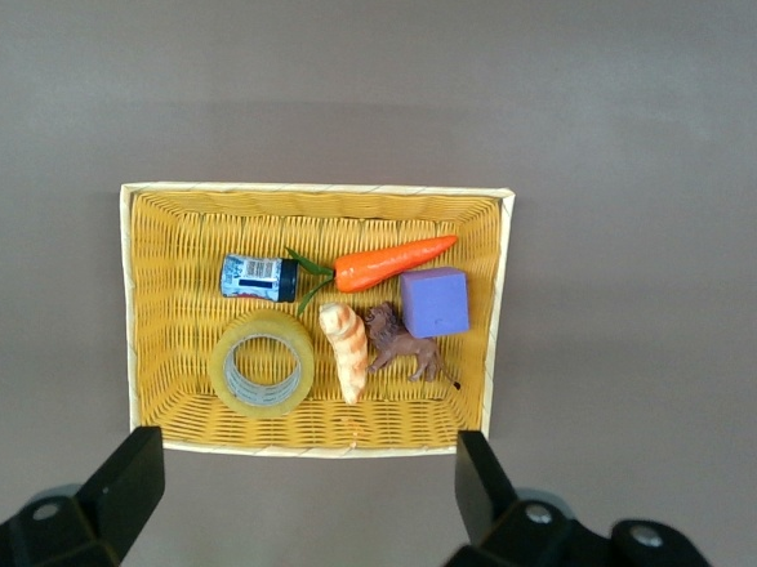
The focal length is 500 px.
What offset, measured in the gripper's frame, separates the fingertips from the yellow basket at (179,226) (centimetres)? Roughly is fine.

17cm to the left; 5cm up; 39cm forward

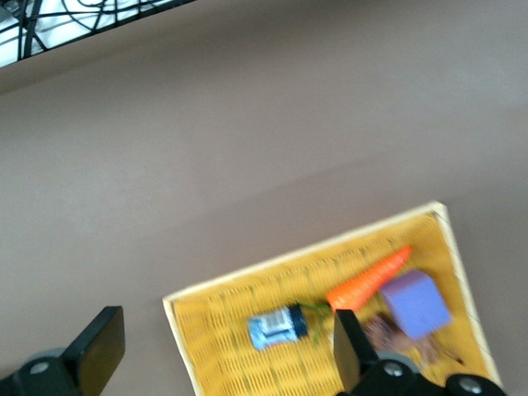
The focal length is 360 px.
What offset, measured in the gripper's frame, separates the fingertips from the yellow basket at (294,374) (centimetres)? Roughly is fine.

7cm to the right; 25cm down; 32cm forward

